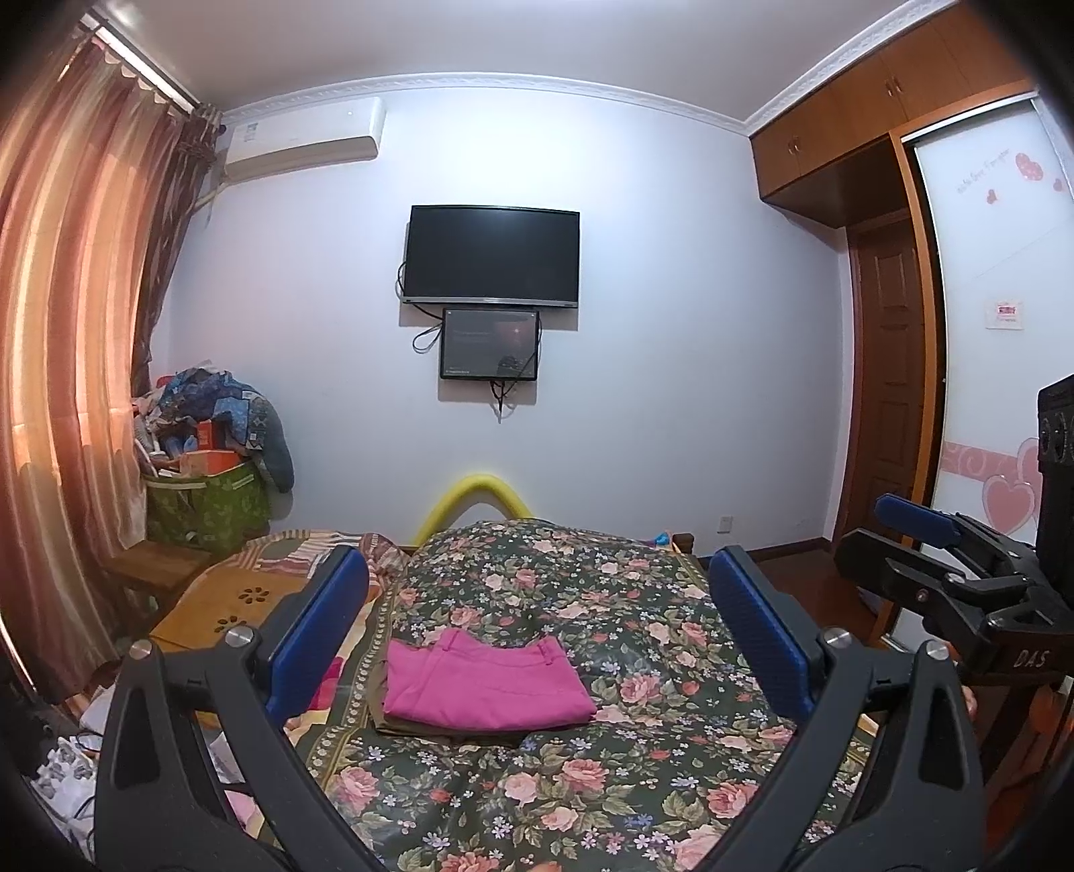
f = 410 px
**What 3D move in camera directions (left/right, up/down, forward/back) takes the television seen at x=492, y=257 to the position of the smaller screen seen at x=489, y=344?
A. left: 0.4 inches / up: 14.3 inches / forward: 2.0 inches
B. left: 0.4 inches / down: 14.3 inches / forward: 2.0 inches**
B

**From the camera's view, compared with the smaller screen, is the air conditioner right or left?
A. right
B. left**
B

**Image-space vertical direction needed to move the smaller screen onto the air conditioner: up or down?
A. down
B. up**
B

